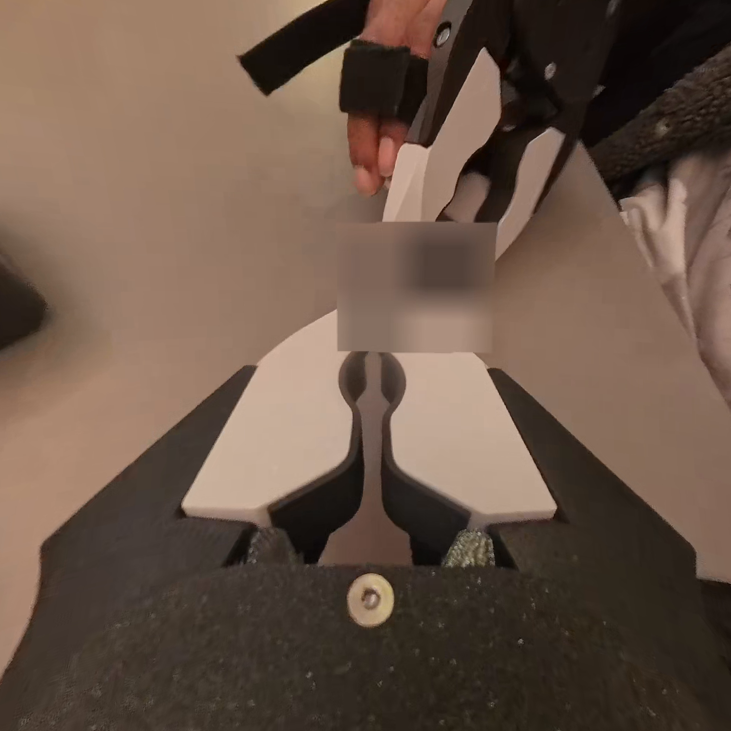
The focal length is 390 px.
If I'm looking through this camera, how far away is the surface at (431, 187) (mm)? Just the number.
154

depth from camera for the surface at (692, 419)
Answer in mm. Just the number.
254

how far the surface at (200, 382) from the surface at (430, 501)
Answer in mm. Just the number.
145

